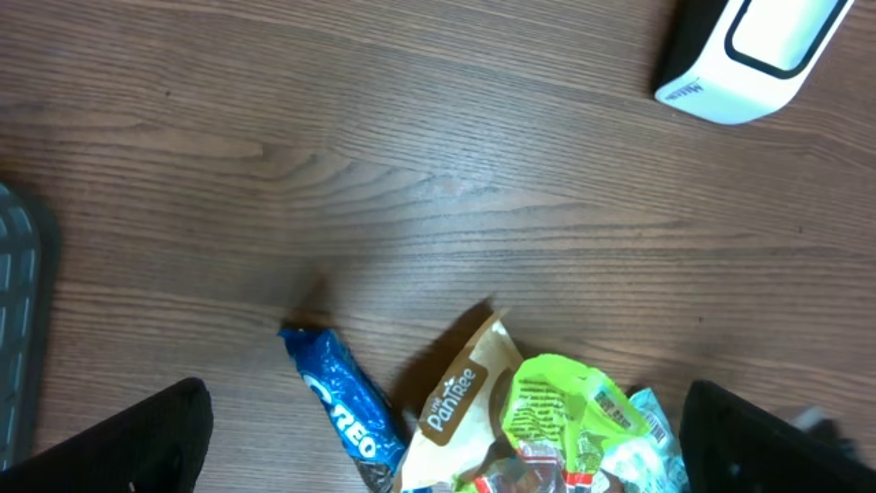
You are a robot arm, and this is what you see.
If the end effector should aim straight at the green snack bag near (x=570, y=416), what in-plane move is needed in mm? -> Move 91mm right and 170mm down to align with the green snack bag near (x=570, y=416).
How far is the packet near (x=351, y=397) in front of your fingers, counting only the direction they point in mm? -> About 174mm.
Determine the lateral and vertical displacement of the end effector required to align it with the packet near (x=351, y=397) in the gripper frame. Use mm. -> To line the gripper up with the packet near (x=351, y=397) in its own frame, it should move 65mm left and 171mm down.
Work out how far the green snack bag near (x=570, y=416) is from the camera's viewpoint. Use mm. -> Depth: 309mm.
